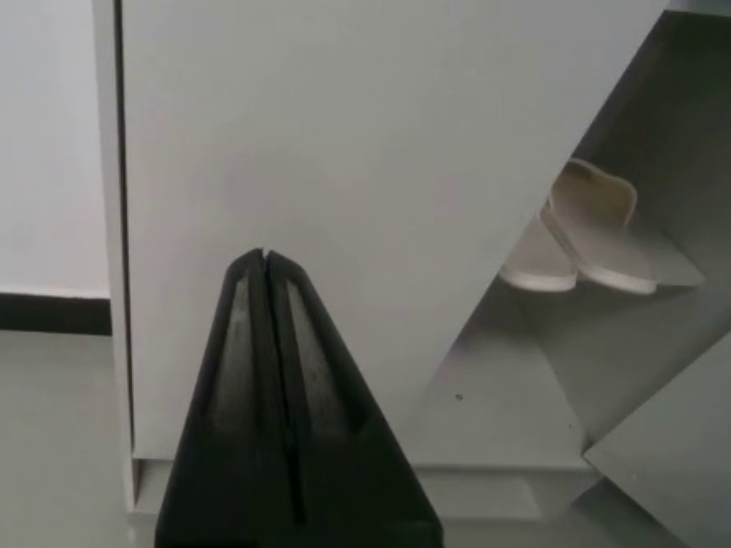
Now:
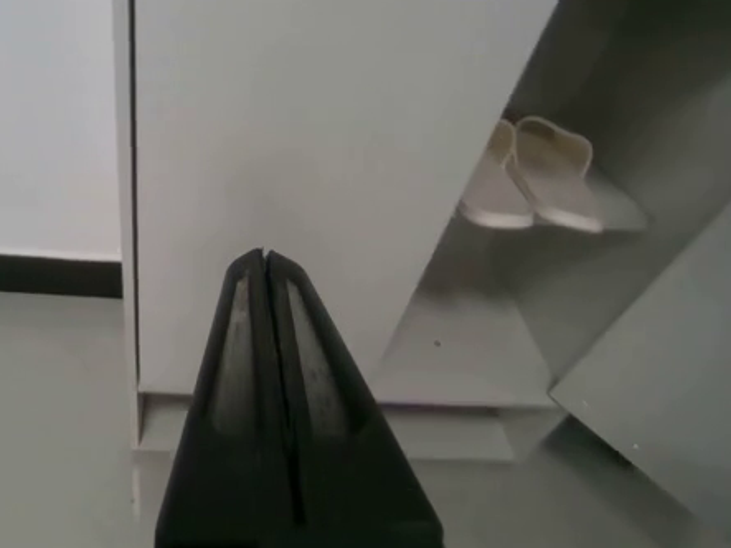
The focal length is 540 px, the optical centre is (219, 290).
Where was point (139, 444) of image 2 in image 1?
[135, 506]
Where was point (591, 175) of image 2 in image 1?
[636, 223]
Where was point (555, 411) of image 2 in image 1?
[589, 474]
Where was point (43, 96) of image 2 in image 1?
[28, 129]
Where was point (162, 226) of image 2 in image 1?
[153, 300]
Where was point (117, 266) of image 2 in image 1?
[108, 302]
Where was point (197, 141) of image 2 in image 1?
[192, 210]
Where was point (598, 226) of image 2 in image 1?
[650, 287]
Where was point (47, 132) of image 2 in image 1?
[33, 167]
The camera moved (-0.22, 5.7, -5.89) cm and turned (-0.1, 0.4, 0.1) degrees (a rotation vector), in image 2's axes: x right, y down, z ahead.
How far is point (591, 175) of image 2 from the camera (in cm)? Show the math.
In image 1: (636, 223)
Lens distortion: too large to triangulate
Depth ≈ 59.6 cm
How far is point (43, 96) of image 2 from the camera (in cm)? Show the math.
In image 1: (28, 129)
Lens distortion: small
With the camera's turn undone = (28, 129) rotated by (0.1, -0.4, -0.1) degrees = (23, 128)
Parallax in y = 128 − 96 = 32 px
Pixels from centre = 128 − 290 = -162 px
Depth = (focal length × move down − pixels from centre × move ahead) / parallax = (540 × 5.7 − (-162) × (-5.89)) / 32 = (3078 − 954.18) / 32 = 2123.82 / 32 = 66.4 cm
